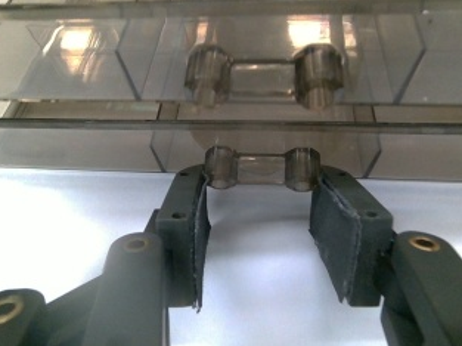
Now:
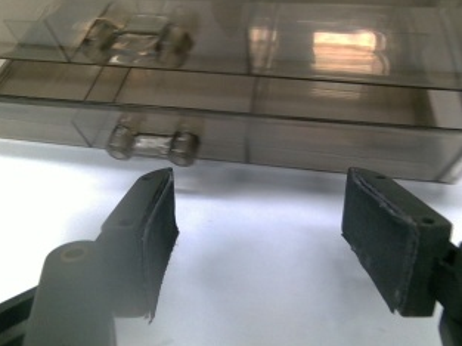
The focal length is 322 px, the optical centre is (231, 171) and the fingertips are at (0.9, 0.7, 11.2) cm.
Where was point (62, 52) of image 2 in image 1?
[132, 90]
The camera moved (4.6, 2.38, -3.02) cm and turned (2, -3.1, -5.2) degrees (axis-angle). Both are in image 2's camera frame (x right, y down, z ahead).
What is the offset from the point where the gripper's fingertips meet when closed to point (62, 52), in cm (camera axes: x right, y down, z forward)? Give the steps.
Same point in image 1: (132, 90)
Lens distortion: small
Without the rotation = (132, 90) rotated by (-2, 3.1, 5.2) degrees = (159, 95)
Disparity in x = 159 - 62 = 97 px
Pixels from centre = 159 - 231 = -72 px
Depth = (focal length × move right - pixels from centre × move ahead) / disparity = (322 × 4.6 - (-72) × (-3.02)) / 97 = (1481.2 - 217.44) / 97 = 1263.76 / 97 = 13.0 cm
Right of the camera = (x - centre x) × depth / focal length = (62 - 231) × 13.0 / 322 = -6.8 cm
Down from the camera = (y - centre y) × depth / focal length = (52 - 171) × 13.0 / 322 = -4.8 cm
From the fingertips = (right, down, depth) - fingertips = (-6.8, -4.8, 13.0) - (0.9, 0.7, 11.2) = (-7.7, -5.5, 1.8) cm
Between the fingers? no
